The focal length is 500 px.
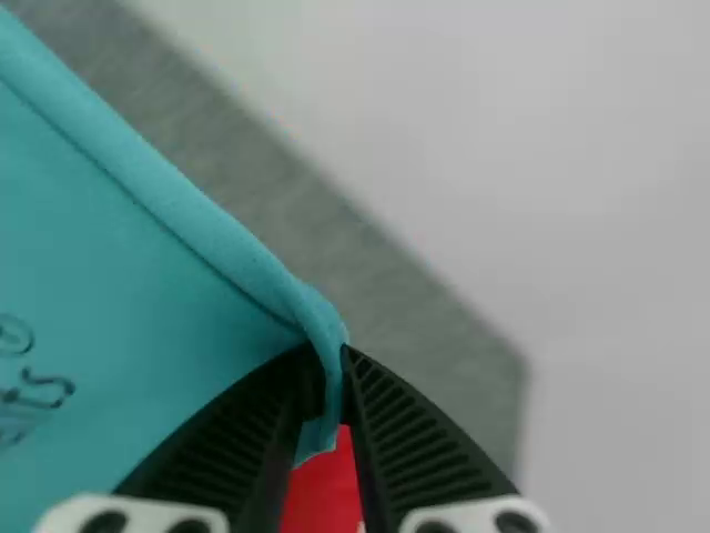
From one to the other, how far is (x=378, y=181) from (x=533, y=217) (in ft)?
0.606

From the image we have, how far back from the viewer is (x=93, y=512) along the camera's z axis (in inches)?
2.72

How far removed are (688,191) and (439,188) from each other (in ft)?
0.824

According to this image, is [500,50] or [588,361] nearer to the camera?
[500,50]

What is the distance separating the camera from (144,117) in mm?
468

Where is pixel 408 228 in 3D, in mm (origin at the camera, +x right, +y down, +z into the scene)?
(55, -50, 641)

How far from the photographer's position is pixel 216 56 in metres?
0.541

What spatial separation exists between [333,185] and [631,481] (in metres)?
0.489

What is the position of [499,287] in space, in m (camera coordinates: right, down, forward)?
(0.179, 0.027, 0.670)

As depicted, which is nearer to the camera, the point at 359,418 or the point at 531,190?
the point at 359,418

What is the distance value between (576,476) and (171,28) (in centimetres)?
69.6

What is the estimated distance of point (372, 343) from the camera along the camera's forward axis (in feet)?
1.792

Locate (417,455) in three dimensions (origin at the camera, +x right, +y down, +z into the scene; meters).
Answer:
(0.009, 0.034, 0.091)

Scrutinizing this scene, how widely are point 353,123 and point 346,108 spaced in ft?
0.062

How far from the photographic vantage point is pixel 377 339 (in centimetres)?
55.4

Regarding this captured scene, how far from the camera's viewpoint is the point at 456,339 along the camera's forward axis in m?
0.656

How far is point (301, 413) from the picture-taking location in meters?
0.116

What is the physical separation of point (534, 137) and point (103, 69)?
41.7 cm

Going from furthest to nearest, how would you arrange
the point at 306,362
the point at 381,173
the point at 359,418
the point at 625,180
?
the point at 381,173 → the point at 625,180 → the point at 306,362 → the point at 359,418

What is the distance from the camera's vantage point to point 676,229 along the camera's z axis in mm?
536

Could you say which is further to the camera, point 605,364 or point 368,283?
point 605,364

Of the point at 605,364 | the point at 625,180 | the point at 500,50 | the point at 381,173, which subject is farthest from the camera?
the point at 605,364

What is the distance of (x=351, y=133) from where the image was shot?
56.6cm
